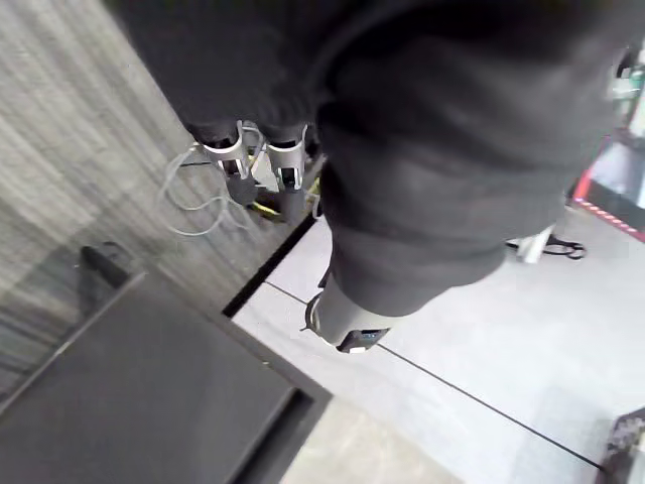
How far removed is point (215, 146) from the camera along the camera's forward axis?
0.132 metres

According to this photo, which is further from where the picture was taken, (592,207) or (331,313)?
(592,207)

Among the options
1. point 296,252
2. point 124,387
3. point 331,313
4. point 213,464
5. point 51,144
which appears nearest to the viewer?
point 331,313

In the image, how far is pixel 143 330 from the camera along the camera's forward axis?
0.396 m

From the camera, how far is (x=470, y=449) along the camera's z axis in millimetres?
609

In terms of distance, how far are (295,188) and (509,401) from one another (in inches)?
27.93

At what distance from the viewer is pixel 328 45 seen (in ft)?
0.152

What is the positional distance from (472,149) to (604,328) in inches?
34.80

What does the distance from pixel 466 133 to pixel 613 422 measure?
0.822m

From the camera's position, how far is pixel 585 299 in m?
0.721

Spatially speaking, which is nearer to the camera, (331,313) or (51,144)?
(331,313)

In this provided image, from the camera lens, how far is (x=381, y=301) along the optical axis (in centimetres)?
6.3

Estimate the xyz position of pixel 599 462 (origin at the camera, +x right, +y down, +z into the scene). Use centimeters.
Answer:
(49.0, 37.6, 55.0)

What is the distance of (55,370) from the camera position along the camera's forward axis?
1.293 ft

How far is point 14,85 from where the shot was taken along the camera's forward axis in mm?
448

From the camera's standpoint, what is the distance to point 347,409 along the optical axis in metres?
0.280

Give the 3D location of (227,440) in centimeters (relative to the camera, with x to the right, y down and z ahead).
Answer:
(-9.5, 17.3, 28.9)

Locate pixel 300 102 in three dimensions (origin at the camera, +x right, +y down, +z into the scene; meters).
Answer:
(-0.006, -0.032, 0.065)

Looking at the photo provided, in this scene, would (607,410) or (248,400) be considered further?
(607,410)

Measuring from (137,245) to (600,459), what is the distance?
0.998m

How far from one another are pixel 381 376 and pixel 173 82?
0.755 metres

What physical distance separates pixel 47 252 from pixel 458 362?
0.853 meters

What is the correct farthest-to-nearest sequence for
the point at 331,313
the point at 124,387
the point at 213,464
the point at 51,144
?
1. the point at 51,144
2. the point at 124,387
3. the point at 213,464
4. the point at 331,313
